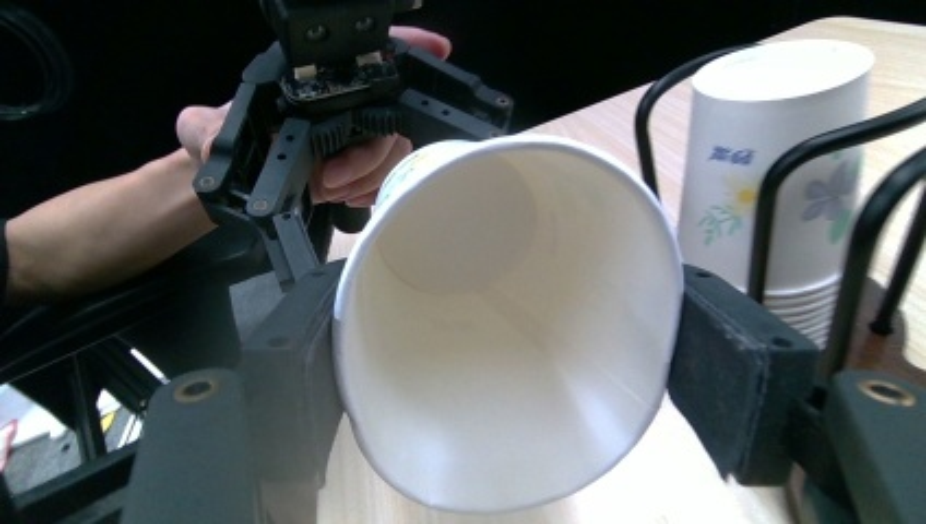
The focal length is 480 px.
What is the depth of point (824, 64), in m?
0.166
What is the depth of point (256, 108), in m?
0.187
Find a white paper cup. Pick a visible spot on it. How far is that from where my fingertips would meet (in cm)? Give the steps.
Where the fingertips would meet: at (499, 289), depth: about 11.2 cm
White paper cup: at (509, 302), depth: about 15.8 cm
Ahead = object depth - fingertip depth = 15.8 - 11.2 = 4.6 cm
Right of the fingertips: about 0.7 cm
Down from the fingertips: about 0.7 cm
Straight-line distance = sqrt(ahead^2 + right^2 + down^2) = sqrt(4.6^2 + 0.7^2 + 0.7^2) = 4.7 cm
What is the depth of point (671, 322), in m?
0.089
